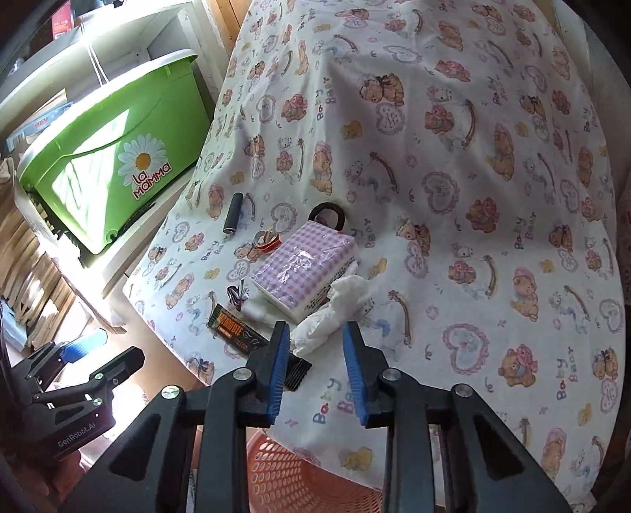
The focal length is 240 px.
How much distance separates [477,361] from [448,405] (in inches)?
3.17

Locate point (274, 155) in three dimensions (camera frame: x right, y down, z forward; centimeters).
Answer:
(-4.5, -12.1, 24.5)

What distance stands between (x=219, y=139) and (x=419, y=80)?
306 millimetres

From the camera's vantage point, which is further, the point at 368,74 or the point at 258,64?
the point at 258,64

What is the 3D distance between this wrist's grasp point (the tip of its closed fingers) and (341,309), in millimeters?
27

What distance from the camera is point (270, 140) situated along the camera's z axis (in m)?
0.240

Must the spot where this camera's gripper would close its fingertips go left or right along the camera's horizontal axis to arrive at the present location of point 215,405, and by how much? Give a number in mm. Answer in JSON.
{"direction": "left", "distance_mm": 32}

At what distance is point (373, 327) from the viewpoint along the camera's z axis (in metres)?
0.147

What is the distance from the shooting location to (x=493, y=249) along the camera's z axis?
165mm

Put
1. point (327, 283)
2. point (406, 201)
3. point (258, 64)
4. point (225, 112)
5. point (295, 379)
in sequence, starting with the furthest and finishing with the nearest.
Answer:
1. point (225, 112)
2. point (258, 64)
3. point (406, 201)
4. point (327, 283)
5. point (295, 379)

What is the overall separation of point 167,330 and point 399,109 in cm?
29.0

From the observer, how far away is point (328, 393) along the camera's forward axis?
0.132m

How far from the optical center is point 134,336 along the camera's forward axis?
37.9 cm

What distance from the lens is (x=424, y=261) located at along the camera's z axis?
0.577ft

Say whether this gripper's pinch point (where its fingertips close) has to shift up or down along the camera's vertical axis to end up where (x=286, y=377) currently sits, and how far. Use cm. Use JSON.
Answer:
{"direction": "down", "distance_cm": 3.7}

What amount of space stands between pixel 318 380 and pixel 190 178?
0.461 m

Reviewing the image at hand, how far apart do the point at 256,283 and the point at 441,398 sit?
0.146 meters

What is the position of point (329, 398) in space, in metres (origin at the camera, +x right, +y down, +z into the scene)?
(0.008, 0.079, 0.129)

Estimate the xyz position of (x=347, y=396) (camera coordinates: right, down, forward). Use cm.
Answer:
(1.9, 7.6, 12.6)

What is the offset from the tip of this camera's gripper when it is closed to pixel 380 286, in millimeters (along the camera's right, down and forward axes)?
(44, -22, 34)

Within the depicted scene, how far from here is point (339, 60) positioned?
0.497 feet

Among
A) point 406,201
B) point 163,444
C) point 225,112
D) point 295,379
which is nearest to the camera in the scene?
point 163,444

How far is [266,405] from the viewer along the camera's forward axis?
0.223ft

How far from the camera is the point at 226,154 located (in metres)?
0.291

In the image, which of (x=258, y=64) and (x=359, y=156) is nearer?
(x=359, y=156)

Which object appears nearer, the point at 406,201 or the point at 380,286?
the point at 380,286

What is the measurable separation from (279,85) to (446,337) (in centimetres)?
28.6
